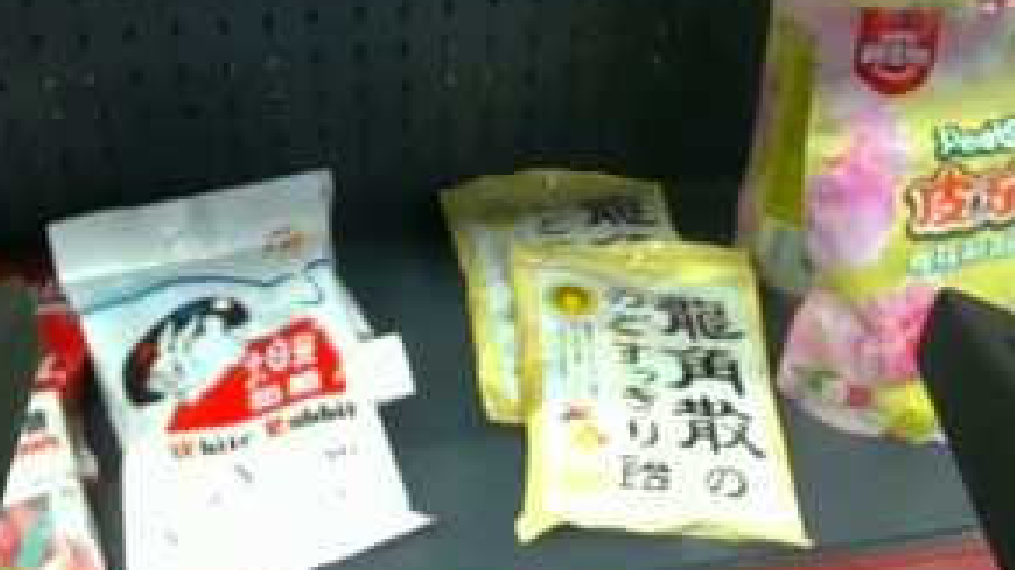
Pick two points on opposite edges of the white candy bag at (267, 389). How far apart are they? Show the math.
Actual span ~ 13.2 cm
Endpoints: (116, 422), (390, 363)
Apparent span = sqrt((390 - 116)**2 + (422 - 363)**2) = 280 px
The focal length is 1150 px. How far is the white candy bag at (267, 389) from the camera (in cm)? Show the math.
Distance from the camera = focal length * actual span / apparent span = 1150 * 13.2 / 280 = 54.2 cm
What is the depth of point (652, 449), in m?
0.532
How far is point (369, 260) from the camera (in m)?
0.651
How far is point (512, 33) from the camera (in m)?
0.627
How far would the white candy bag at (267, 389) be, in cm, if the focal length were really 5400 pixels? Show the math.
Distance from the camera = focal length * actual span / apparent span = 5400 * 13.2 / 280 = 254.6 cm
